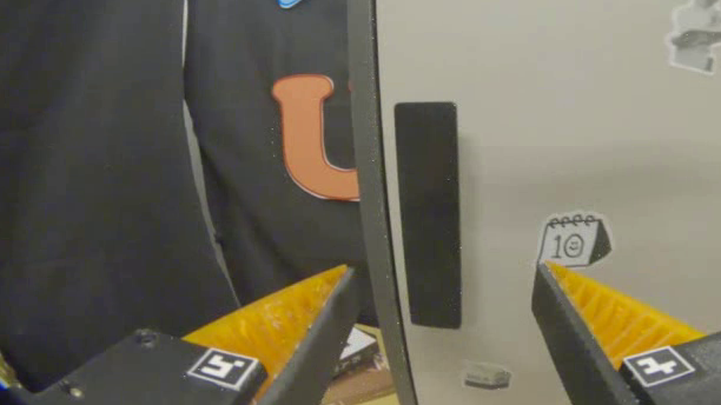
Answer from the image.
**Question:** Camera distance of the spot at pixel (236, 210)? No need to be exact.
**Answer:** Roughly 110 centimetres

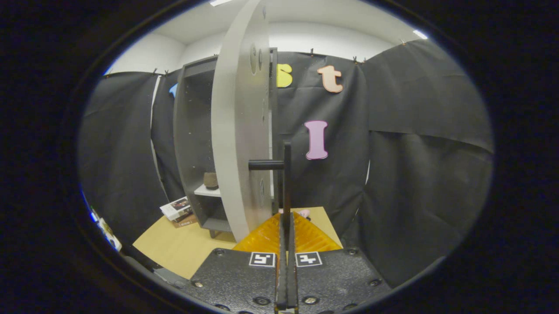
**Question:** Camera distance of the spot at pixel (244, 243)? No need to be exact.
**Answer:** Roughly 8 centimetres

